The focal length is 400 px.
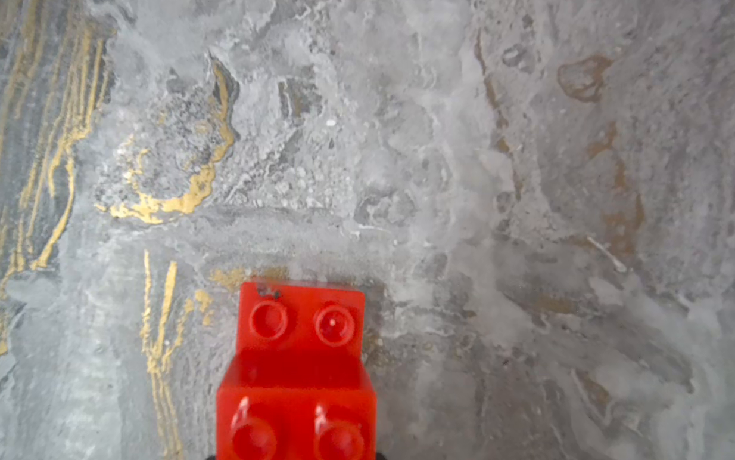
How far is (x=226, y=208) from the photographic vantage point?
0.365ft

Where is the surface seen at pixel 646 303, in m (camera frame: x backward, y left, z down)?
(-0.135, -0.081, 0.021)

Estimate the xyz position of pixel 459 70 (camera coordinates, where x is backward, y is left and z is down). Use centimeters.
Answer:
(-12.6, -2.5, -4.3)

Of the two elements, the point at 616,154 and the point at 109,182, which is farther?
the point at 616,154

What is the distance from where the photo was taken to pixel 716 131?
141 mm

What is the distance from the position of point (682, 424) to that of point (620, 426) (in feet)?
0.061

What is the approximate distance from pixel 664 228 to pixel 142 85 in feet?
0.522

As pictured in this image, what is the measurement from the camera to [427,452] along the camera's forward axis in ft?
0.395

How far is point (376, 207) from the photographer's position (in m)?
0.120

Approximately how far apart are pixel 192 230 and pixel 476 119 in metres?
0.089

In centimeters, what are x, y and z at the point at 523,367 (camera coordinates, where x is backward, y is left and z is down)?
(-12.7, -4.5, 3.9)

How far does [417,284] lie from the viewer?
0.399 ft

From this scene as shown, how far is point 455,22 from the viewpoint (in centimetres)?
12.7

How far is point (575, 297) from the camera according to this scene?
0.131 meters

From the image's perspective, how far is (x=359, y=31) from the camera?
121 millimetres

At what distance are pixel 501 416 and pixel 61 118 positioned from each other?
0.500ft

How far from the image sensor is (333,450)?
3.05 inches

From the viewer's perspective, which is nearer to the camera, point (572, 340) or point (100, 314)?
point (100, 314)

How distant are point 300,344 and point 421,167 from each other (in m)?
0.060

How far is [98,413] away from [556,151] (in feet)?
0.501
